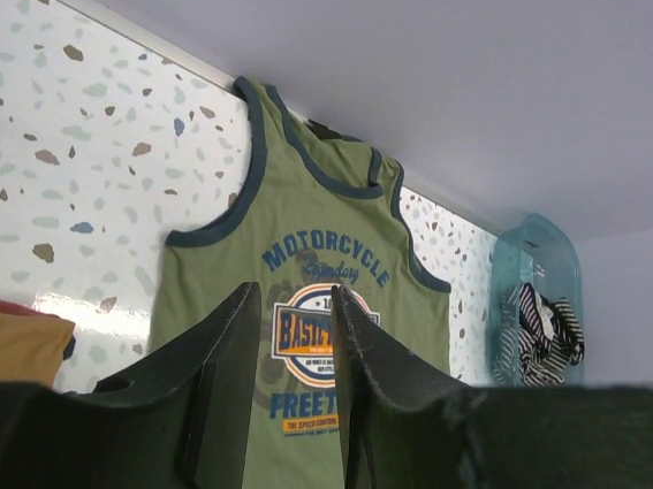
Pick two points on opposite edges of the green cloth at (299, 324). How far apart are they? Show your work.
True size ≈ 42.9 cm
Endpoints: (249, 439), (375, 151)
Size in the image = √((375 - 249)² + (439 - 151)²) = 314 px
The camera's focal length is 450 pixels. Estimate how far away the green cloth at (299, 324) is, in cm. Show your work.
Depth = focal length × true size / size in the image = 450 × 42.9 / 314 = 61.5 cm
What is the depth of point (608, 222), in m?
0.858
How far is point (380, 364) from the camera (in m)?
0.082
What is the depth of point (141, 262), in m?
0.450
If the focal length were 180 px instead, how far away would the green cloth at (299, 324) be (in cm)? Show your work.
Depth = focal length × true size / size in the image = 180 × 42.9 / 314 = 24.6 cm
